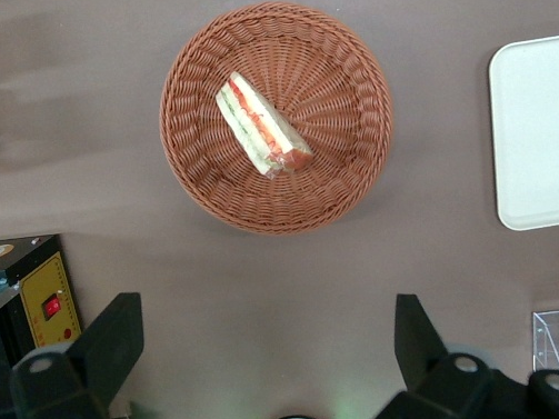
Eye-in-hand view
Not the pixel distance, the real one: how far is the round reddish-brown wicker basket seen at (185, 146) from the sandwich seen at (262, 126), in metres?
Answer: 0.132 m or so.
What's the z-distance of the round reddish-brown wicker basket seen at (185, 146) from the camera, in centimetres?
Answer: It's roughly 56.7 cm from the lens.
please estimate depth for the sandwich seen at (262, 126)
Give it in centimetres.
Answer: It's roughly 49.6 cm from the lens.
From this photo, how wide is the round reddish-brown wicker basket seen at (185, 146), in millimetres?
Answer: Roughly 289 mm.
